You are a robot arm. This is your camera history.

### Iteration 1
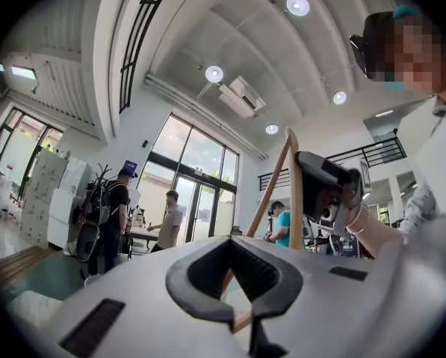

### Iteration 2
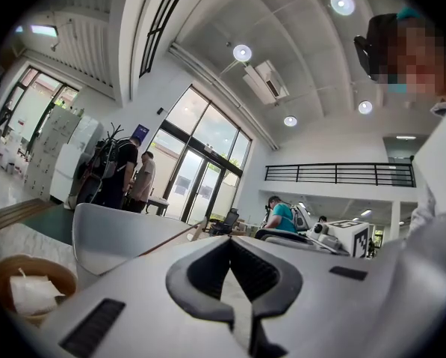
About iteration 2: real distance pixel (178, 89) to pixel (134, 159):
297 cm
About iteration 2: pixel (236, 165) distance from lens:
472 cm
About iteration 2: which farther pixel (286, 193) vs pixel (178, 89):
pixel (286, 193)
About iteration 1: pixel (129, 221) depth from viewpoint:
191 cm
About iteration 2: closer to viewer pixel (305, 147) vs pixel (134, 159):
pixel (134, 159)
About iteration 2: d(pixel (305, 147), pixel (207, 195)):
480 cm
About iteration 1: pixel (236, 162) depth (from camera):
533 cm
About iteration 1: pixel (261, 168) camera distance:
578 cm
